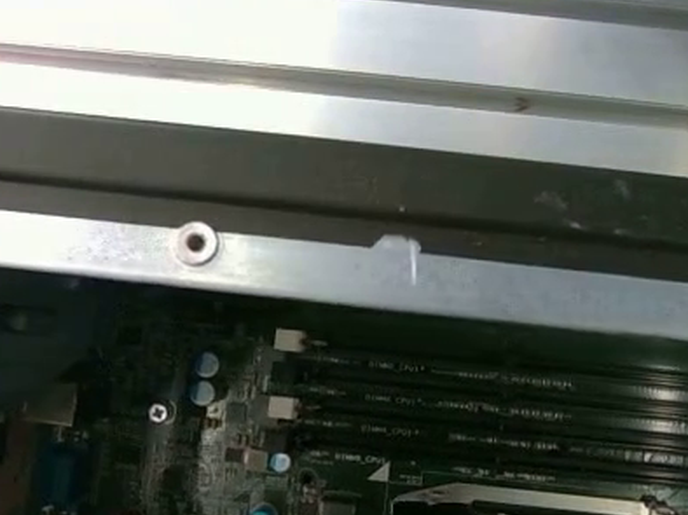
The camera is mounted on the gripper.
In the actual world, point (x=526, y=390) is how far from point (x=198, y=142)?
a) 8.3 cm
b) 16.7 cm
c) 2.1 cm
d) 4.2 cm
b) 16.7 cm
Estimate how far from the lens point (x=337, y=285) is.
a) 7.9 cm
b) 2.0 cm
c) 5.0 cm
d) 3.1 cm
a) 7.9 cm
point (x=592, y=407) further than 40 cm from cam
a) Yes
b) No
b) No
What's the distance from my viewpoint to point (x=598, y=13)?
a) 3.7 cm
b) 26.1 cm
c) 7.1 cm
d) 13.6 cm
b) 26.1 cm
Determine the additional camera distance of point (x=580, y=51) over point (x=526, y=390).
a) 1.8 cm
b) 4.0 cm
b) 4.0 cm
